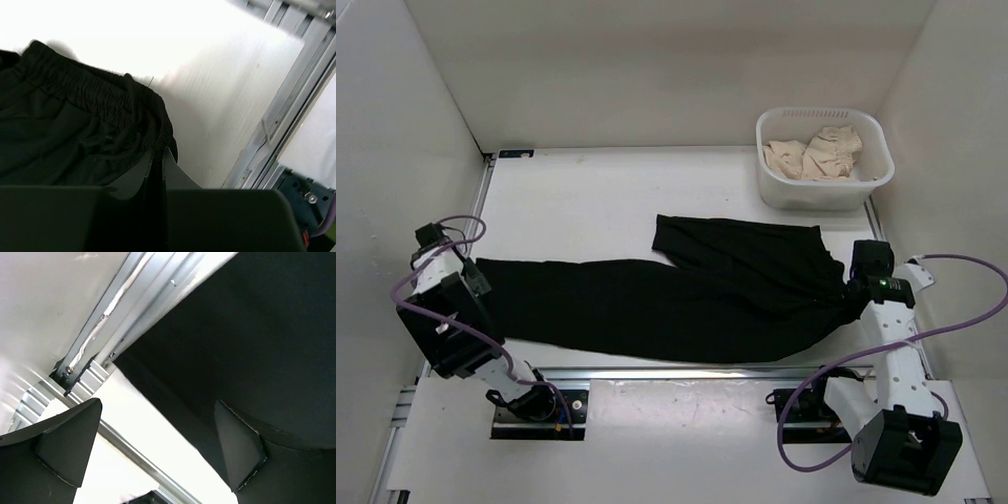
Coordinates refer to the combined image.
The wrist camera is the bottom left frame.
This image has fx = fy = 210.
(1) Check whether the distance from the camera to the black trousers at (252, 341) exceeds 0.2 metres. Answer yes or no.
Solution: No.
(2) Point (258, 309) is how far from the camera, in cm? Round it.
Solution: Roughly 15 centimetres.
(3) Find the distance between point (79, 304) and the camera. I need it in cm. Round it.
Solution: Roughly 23 centimetres.
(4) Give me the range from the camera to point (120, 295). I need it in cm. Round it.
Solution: Roughly 23 centimetres.
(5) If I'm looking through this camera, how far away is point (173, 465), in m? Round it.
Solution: Roughly 0.27 metres.
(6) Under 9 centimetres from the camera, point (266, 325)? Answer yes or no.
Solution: No.
